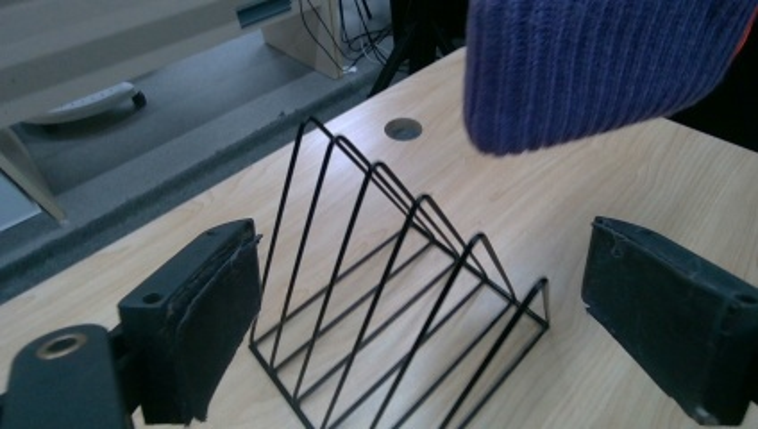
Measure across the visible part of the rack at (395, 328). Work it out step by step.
Actual size ~ 24.1 cm
Edges: (271, 242), (489, 397)
Apparent size = sqrt((489 - 271)**2 + (397 - 242)**2) = 267 px
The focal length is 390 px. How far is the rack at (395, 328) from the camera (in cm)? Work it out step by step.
Distance = focal length * actual size / apparent size = 390 * 24.1 / 267 = 35.2 cm
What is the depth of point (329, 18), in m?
1.606
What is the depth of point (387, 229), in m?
0.396
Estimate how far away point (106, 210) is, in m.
1.227
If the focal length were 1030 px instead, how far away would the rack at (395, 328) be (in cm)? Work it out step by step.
Distance = focal length * actual size / apparent size = 1030 * 24.1 / 267 = 93.0 cm
